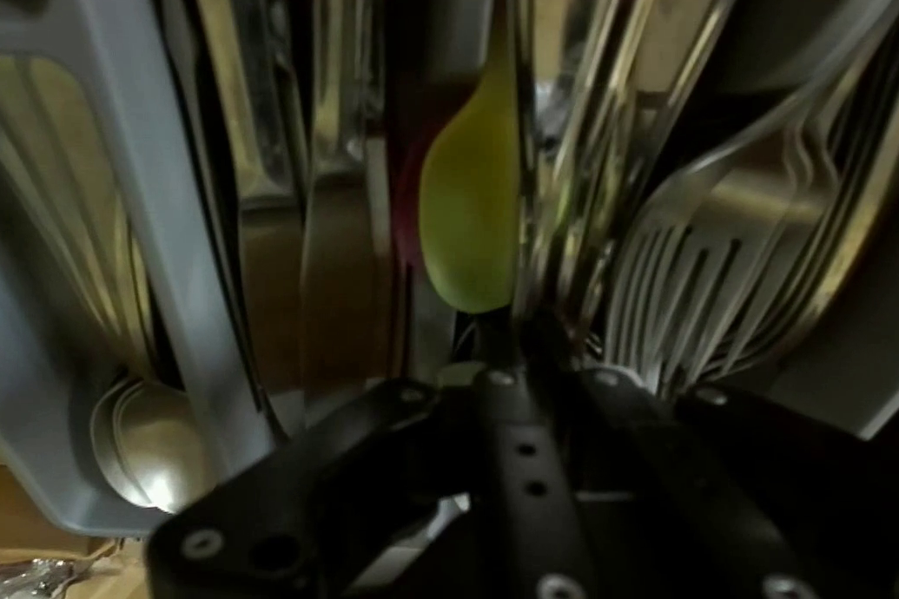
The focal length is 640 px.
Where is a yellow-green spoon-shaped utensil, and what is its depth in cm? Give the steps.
Position in the image: (472, 208)
Edge pixels: (420, 174), (519, 174)
Apparent span = 519 - 420 = 99 px
Real span ≈ 2.2 cm
Distance = focal length × real span / apparent span = 640 × 2.2 / 99 = 14.2 cm
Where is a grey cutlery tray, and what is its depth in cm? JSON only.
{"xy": [125, 148], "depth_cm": 12.2}
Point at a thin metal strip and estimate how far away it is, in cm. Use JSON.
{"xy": [525, 148], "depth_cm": 13.5}
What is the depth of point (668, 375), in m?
0.18
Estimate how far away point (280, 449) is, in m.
0.10
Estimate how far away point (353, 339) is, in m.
0.19
